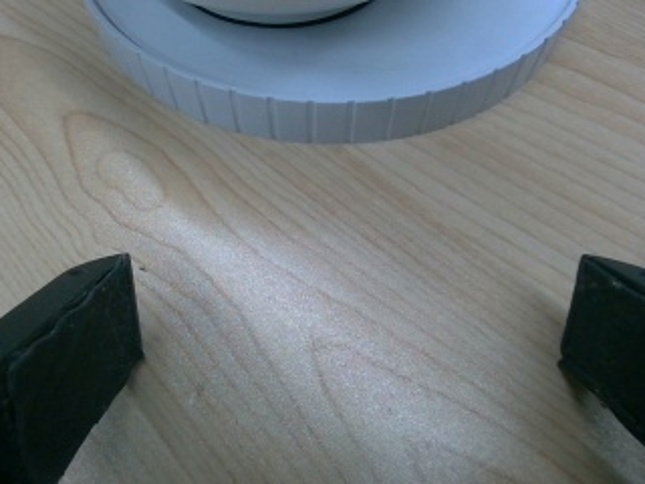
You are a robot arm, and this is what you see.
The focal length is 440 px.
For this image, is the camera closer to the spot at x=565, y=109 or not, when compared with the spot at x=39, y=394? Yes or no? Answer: No
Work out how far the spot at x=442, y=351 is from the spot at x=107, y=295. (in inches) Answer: 2.7
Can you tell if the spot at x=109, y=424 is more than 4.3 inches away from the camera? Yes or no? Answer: No
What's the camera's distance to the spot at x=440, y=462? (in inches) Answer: 3.4
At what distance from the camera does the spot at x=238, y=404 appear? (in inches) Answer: 3.5
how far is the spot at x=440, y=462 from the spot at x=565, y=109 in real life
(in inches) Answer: 4.0
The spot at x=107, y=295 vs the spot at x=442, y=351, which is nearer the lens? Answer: spot at x=107, y=295
